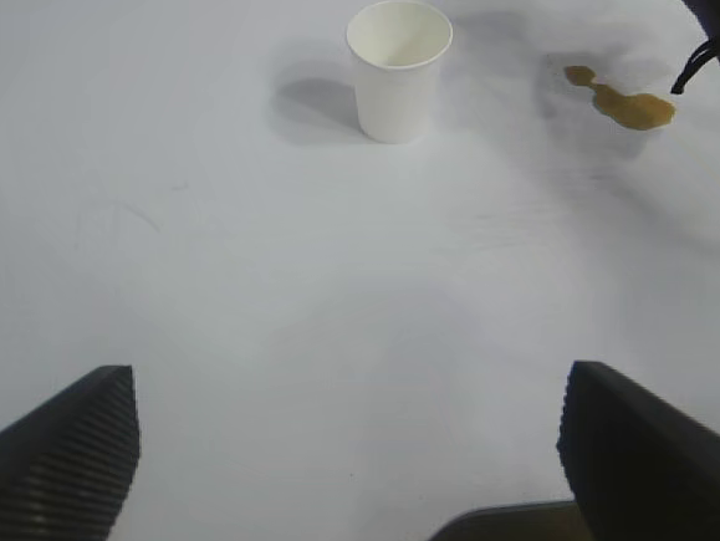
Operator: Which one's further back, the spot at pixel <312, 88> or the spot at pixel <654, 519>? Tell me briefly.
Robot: Looks like the spot at pixel <312, 88>.
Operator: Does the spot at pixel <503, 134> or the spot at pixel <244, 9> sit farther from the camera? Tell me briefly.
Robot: The spot at pixel <244, 9>, by depth.
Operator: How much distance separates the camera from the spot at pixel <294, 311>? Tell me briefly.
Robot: It's about 0.416 m away.
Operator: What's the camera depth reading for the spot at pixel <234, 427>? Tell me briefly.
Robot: About 0.374 m.
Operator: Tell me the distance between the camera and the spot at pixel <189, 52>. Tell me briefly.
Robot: It's roughly 0.553 m from the lens.
